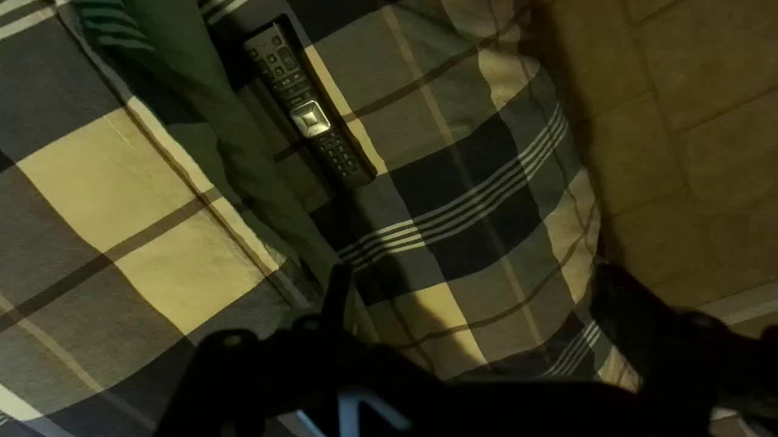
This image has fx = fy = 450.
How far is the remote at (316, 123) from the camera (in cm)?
46.7
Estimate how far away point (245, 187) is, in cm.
44.3
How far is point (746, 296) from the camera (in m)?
1.46
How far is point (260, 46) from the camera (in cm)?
42.0
